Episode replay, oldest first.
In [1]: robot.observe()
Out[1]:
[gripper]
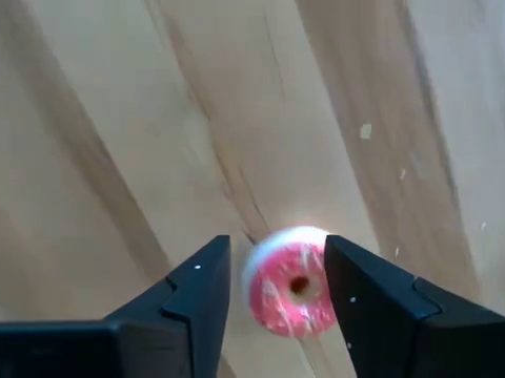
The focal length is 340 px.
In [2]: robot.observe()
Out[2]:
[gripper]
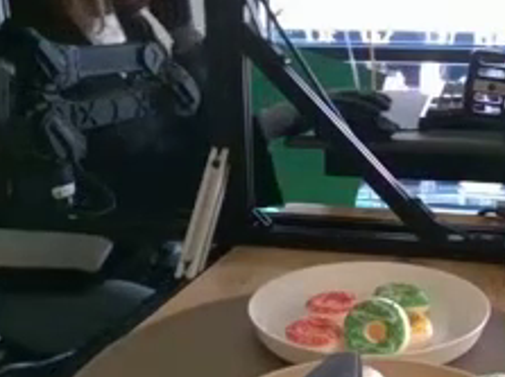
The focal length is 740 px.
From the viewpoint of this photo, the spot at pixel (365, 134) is 102.7 centimetres away.
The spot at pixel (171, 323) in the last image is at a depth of 62.9 centimetres.
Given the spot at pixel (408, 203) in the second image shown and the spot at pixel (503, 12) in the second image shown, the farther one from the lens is the spot at pixel (503, 12) in the second image shown.
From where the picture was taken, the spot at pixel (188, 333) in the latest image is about 61.1 centimetres away.
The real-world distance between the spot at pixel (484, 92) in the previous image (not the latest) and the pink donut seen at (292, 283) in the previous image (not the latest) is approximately 11.6 centimetres.
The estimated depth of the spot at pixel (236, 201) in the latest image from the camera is 81.6 centimetres.
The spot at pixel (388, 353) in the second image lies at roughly 53.4 centimetres from the camera.
